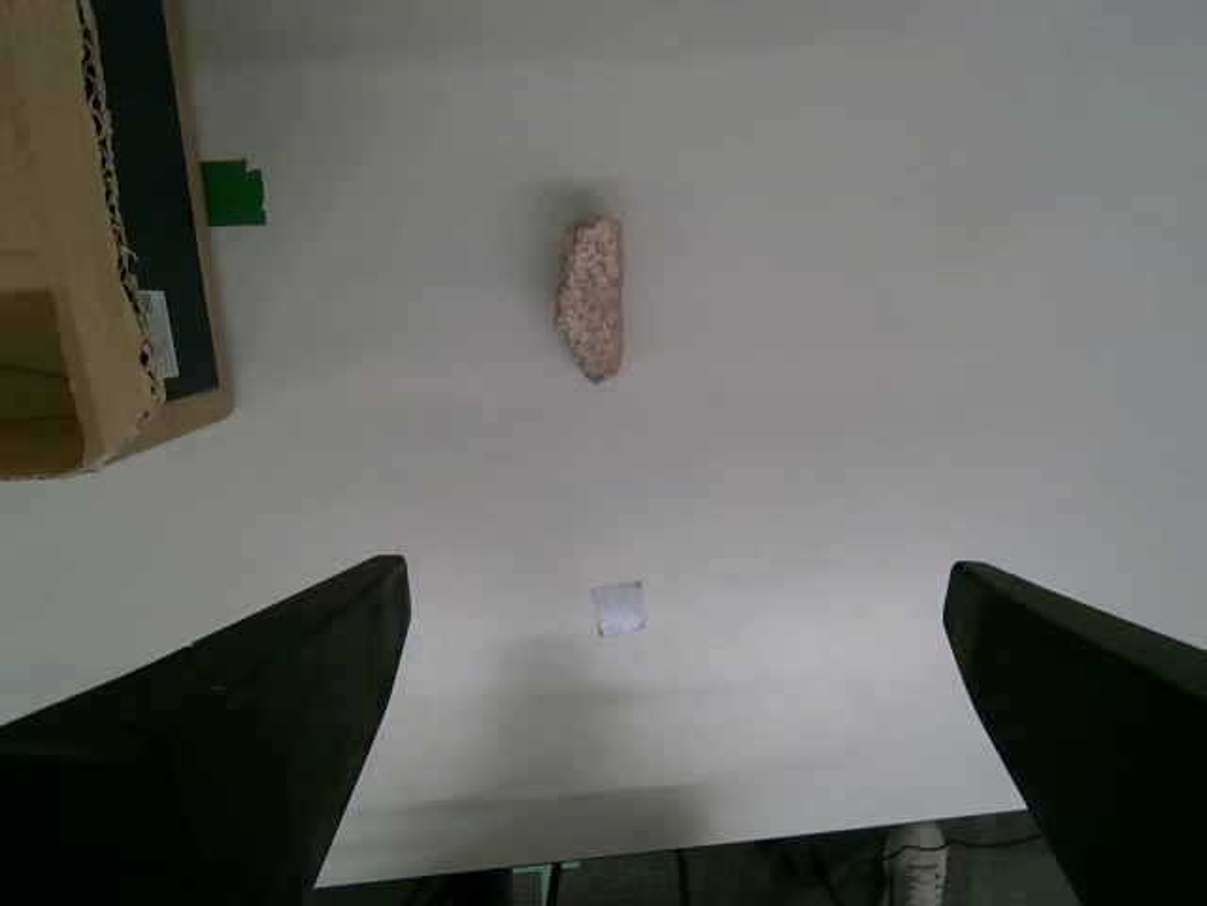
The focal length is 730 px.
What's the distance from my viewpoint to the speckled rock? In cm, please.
28.8 cm

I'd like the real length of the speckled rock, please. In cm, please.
6.5 cm

